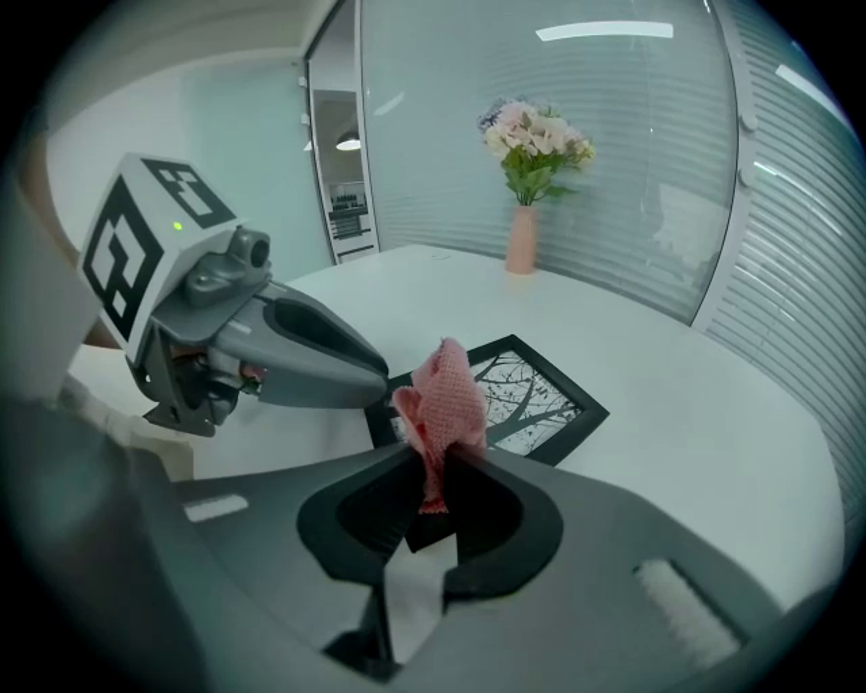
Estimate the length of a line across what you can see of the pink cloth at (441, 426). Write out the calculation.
Real span: about 4.3 cm
Edge pixels: (406, 435), (486, 415)
Apparent span = sqrt((486 - 406)^2 + (435 - 415)^2) = 82 px
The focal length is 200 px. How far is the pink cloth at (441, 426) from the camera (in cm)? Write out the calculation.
Depth = focal length * real span / apparent span = 200 * 4.3 / 82 = 10.5 cm
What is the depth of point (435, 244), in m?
0.627
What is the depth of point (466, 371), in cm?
10.5
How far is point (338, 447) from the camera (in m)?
0.129
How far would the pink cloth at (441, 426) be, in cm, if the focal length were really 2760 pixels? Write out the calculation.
Depth = focal length * real span / apparent span = 2760 * 4.3 / 82 = 144.7 cm
